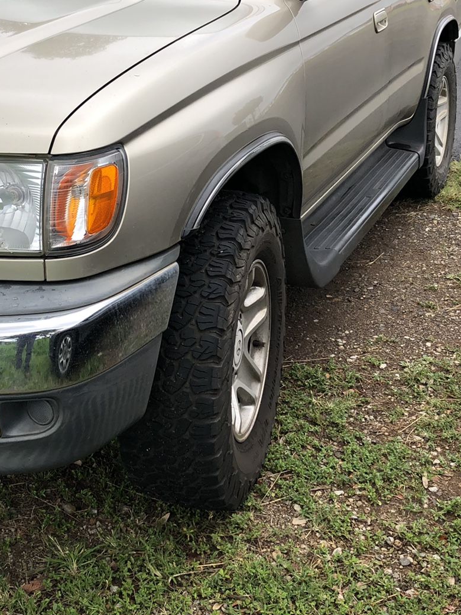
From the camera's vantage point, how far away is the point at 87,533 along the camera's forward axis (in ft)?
8.77

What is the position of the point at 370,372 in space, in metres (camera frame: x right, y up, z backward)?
(0.52, -0.24, -3.61)

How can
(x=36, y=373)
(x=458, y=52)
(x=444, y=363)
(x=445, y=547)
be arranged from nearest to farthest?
(x=36, y=373), (x=445, y=547), (x=444, y=363), (x=458, y=52)

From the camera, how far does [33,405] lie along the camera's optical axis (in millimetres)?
1998

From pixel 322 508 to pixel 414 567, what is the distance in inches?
12.4

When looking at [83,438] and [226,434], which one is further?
[226,434]

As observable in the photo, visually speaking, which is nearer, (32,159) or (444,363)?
(32,159)

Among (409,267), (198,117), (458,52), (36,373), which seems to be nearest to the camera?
(36,373)

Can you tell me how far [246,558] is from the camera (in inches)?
103

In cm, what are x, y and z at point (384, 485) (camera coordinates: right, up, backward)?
(46, -53, -294)

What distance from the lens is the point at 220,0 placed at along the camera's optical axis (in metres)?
2.69

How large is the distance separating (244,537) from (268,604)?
0.26m

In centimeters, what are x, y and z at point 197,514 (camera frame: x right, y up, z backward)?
(-10, -58, -276)

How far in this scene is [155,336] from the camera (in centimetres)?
215

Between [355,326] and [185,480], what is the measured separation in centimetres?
168

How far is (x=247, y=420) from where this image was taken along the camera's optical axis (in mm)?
2793

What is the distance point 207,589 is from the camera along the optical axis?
250cm

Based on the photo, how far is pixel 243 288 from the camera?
2.48 metres

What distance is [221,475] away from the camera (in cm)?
247

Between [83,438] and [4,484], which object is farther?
[4,484]

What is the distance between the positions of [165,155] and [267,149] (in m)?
0.64

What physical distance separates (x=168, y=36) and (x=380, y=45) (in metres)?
1.74

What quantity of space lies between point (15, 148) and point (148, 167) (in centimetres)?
31
